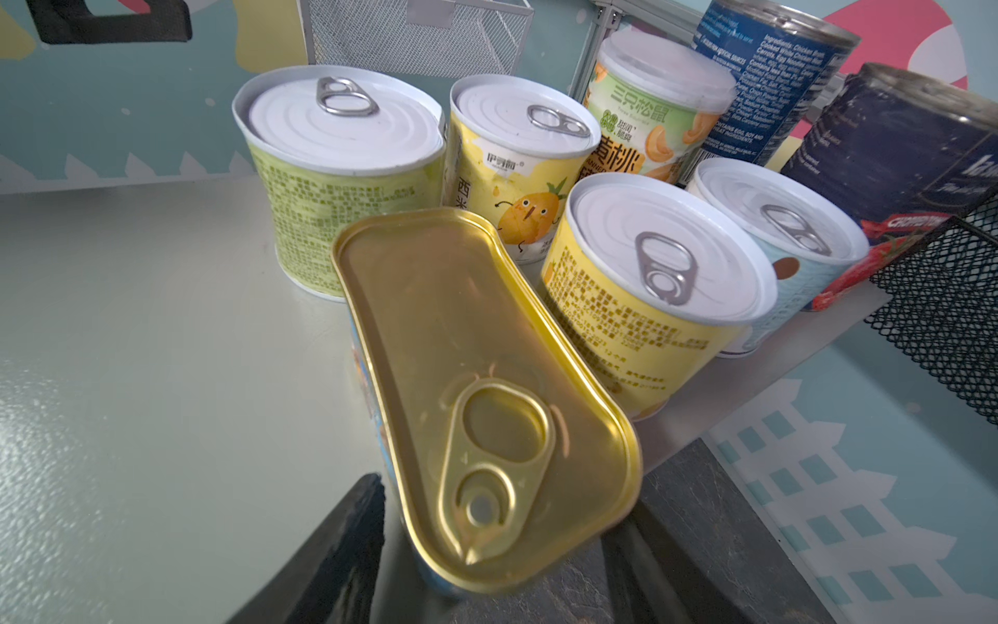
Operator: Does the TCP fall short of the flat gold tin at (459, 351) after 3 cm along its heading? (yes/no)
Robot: no
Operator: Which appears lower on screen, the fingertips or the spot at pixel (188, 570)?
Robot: the spot at pixel (188, 570)
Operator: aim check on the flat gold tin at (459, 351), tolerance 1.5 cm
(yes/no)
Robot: no
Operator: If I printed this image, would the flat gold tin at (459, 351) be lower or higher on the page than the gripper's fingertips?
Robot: higher
